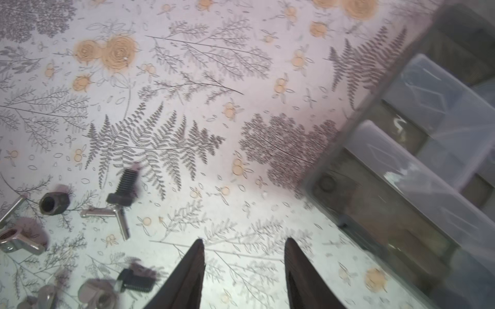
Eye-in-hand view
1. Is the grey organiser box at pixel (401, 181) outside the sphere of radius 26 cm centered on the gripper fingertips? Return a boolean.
false
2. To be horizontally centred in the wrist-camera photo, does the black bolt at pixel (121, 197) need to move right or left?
right
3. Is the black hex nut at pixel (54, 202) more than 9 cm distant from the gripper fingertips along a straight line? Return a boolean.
true
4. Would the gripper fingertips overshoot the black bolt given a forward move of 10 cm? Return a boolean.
true
